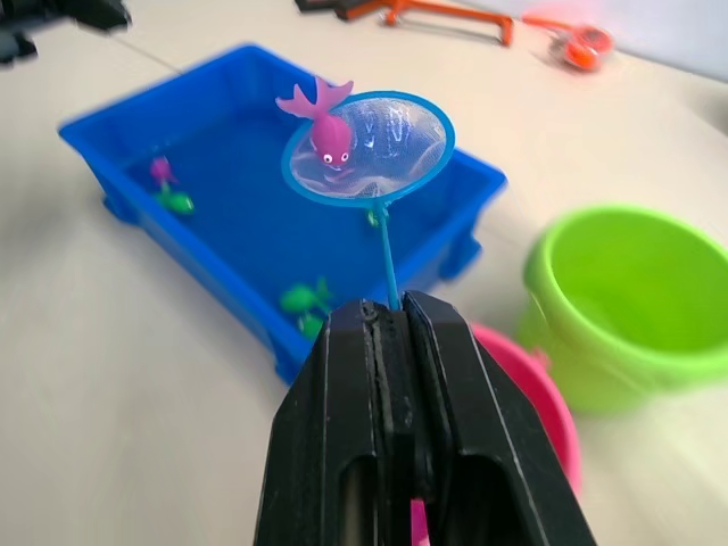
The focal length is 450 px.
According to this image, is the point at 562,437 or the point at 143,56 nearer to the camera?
the point at 562,437

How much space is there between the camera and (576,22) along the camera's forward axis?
612 mm

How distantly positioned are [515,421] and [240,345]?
0.928ft

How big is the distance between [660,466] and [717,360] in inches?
3.74

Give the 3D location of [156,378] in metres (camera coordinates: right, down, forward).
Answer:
(-0.145, 0.075, 0.308)

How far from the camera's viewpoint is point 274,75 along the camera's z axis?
1.466 ft

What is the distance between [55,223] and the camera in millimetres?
396

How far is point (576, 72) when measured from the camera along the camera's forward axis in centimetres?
54.6

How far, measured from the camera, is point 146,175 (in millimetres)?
392

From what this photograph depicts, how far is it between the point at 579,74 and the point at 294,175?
19.83 inches

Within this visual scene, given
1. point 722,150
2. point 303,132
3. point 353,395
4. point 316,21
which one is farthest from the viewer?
point 316,21

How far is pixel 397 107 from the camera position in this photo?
196 millimetres

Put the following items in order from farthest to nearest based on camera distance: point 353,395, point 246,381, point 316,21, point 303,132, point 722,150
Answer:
point 316,21
point 722,150
point 246,381
point 303,132
point 353,395

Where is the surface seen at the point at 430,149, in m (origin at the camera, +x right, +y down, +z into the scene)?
(0.028, -0.050, 0.185)

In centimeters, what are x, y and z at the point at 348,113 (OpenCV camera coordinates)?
(-0.7, -7.0, 19.9)

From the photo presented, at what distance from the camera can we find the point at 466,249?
13.35 inches

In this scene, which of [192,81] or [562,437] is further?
[192,81]

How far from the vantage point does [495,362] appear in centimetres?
6.8

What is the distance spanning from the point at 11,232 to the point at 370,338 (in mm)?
447

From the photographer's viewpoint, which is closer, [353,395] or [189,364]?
[353,395]

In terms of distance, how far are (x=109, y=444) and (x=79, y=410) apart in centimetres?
3.6

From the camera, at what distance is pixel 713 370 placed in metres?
0.204

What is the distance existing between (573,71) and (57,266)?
60.0cm
